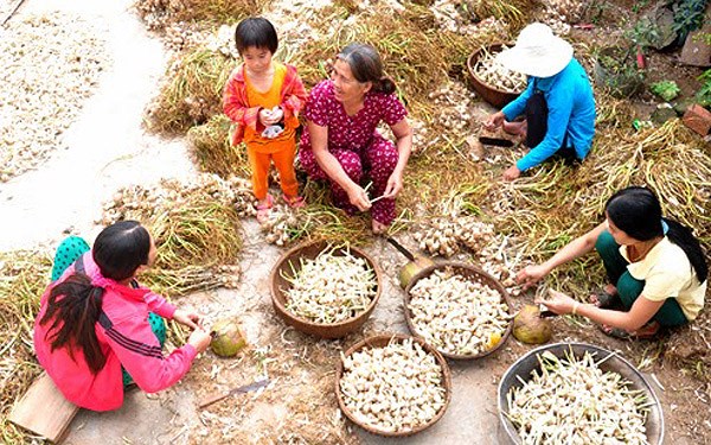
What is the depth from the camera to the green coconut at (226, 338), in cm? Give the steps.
Opposite edges: (228, 318), (228, 357)
Physical span across the view ≈ 19.2 cm
Span in pixels = 357 - 318 = 39 px
Focal length ≈ 640 px
Distance from the camera = focal length * physical span / span in pixels = 640 * 19.2 / 39 = 315.1 cm
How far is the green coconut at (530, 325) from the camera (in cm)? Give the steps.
Opposite edges: (512, 325), (552, 325)
Physical span across the view ≈ 20.1 cm
Span in pixels = 552 - 512 = 40 px
Distance from the camera = focal length * physical span / span in pixels = 640 * 20.1 / 40 = 321.6 cm
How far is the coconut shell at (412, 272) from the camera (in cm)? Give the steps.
Opposite edges: (401, 286), (431, 259)
Physical span across the view ≈ 21.7 cm
Span in pixels = sqrt((431 - 401)^2 + (286 - 259)^2) = 40 px
Distance from the camera = focal length * physical span / span in pixels = 640 * 21.7 / 40 = 347.2 cm
